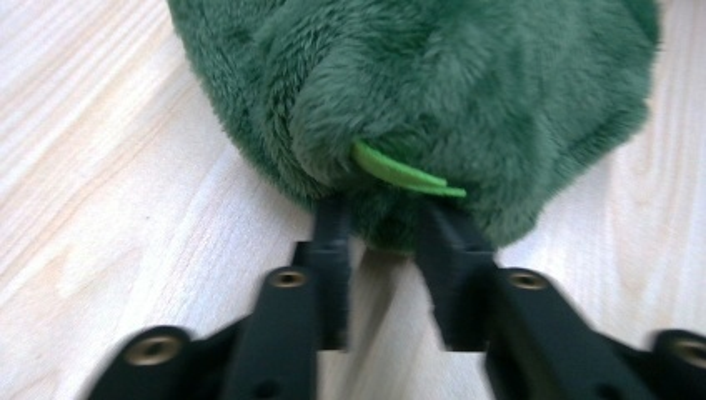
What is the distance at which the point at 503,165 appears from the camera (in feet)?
0.265

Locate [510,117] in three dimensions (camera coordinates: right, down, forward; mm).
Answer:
(39, -21, 90)

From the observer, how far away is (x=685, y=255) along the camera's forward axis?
0.450 ft

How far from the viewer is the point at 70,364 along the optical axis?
0.363 feet

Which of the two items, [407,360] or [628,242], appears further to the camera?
[628,242]

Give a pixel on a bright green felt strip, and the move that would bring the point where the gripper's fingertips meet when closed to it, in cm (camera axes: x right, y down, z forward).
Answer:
(400, 175), offset (0.1, -1.3, -3.2)

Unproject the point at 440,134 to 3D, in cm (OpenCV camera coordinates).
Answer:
(1.9, -1.5, 8.0)

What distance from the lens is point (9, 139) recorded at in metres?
0.138

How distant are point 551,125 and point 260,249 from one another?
0.318 ft

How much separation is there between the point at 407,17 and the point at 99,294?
0.127 metres

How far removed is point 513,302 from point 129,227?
0.413ft

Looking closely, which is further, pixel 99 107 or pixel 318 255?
pixel 99 107

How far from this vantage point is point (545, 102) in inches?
3.32

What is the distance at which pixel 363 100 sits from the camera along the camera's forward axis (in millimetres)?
77

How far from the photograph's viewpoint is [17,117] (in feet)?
0.464

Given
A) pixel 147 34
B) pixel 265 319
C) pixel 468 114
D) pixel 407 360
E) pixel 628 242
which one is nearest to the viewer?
pixel 265 319

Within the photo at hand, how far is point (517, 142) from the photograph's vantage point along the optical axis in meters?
0.082

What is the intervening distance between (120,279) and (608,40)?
0.562 feet
